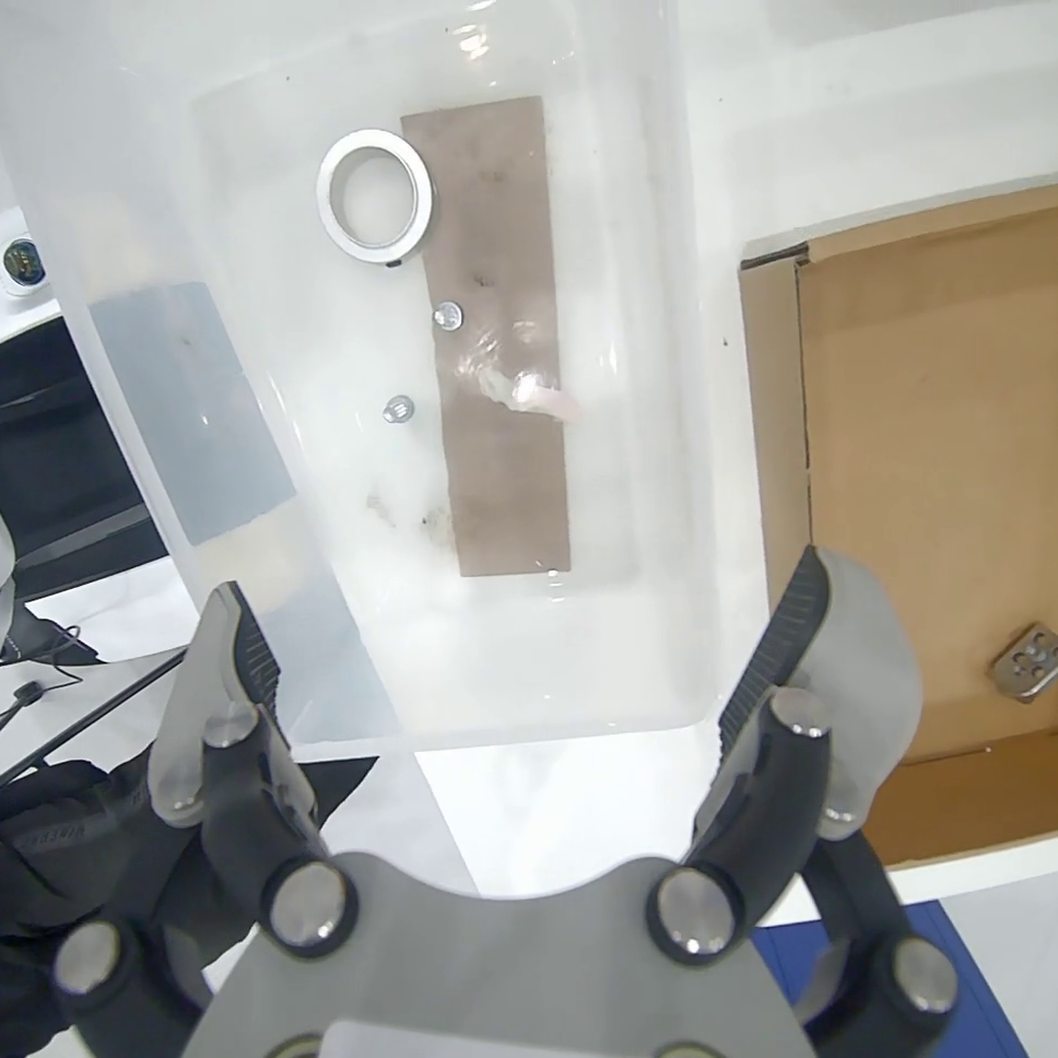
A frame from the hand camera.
longest side of the brown strip:
0.216 m.
depth reading for the brown strip:
0.245 m.
depth at the metal plate:
0.279 m.
object width the brown strip:
0.059 m.
